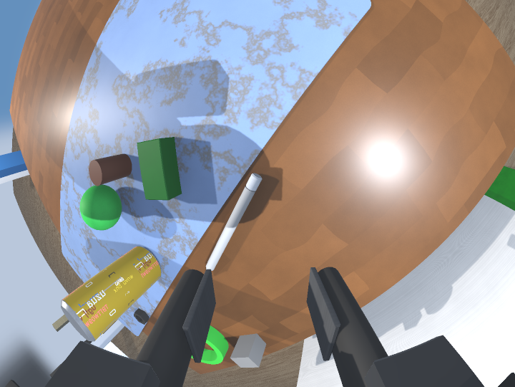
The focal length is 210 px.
Taken left-right from the claw, the block at column 159, row 168 is located 0.09 metres left.
Taken left-right from the claw, the nut is located 0.20 metres left.
Taken left-right from the claw, the ball is located 0.17 metres left.
Taken left-right from the claw, the can at column 111, row 292 is located 0.15 metres left.
Taken left-right from the claw, the cylinder at column 109, row 168 is located 0.15 metres left.
